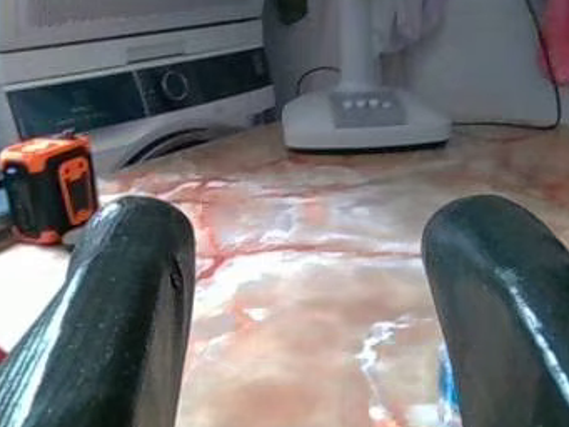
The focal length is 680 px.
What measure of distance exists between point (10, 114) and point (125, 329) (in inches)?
39.83

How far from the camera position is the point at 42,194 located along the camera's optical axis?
2.139ft

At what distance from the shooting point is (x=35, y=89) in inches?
39.69

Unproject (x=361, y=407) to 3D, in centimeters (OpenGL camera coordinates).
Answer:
(4.5, -11.6, -40.7)

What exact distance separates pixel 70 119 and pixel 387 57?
0.59 metres

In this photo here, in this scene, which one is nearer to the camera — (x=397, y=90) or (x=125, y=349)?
(x=125, y=349)

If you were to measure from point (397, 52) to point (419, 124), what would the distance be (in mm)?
389

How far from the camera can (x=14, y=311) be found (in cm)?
53.8

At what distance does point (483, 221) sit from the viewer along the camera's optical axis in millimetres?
98

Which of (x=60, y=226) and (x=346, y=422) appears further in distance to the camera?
(x=60, y=226)

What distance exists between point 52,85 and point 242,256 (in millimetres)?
573

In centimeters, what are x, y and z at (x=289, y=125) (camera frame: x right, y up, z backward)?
(0.5, 12.3, -93.5)

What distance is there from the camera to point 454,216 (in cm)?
10.4

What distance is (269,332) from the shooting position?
1.613 ft

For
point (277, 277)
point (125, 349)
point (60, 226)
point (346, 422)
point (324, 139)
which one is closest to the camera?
point (125, 349)

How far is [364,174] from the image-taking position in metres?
0.83

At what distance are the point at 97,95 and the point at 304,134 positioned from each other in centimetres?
37.4

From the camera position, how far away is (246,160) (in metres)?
0.92

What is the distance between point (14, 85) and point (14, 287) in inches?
20.17

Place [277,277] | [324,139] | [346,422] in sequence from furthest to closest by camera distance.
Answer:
1. [324,139]
2. [277,277]
3. [346,422]

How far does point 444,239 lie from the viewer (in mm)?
103

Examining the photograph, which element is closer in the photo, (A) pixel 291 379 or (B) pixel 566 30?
(A) pixel 291 379

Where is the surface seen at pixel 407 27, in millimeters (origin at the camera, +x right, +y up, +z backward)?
(220, 336, -1206)
